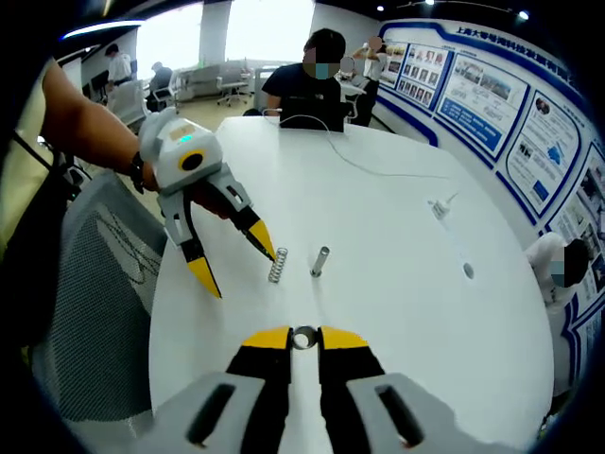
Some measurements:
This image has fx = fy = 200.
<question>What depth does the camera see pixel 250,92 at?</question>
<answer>That's 127.7 inches.</answer>
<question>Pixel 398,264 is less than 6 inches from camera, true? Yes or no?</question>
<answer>no</answer>
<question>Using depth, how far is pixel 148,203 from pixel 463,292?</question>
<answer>Just about 72.3 inches.</answer>
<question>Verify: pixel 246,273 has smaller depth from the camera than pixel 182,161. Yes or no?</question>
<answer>no</answer>
